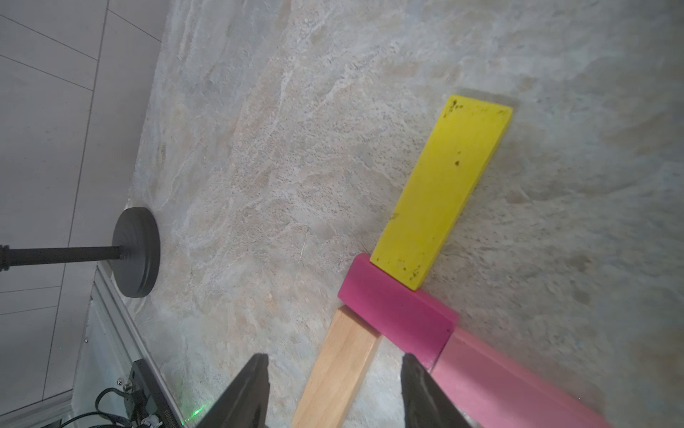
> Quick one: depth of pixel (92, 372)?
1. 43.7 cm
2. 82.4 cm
1
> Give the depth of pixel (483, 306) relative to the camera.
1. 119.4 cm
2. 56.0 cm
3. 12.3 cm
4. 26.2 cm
3
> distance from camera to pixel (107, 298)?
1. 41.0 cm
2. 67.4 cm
1
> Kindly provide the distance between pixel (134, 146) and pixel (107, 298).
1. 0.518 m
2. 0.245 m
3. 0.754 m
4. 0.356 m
2
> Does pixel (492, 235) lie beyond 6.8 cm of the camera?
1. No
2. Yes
2
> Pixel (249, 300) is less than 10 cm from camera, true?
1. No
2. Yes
1
